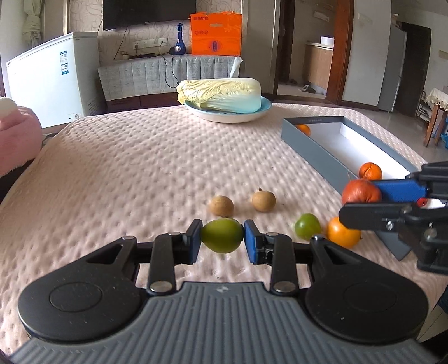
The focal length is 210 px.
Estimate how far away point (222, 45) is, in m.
1.454
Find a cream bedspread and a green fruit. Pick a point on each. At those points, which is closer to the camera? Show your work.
Cream bedspread: at (140, 168), depth ≈ 29.3 cm
Green fruit: at (222, 235), depth ≈ 13.9 cm
Comparison: 13.9 < 29.3
Closer to the camera: green fruit
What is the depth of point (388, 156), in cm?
30.5
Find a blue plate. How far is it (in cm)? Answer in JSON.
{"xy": [265, 108], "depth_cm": 45.2}
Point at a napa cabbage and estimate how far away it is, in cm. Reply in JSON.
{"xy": [221, 95], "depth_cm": 43.1}
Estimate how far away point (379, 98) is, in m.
2.364
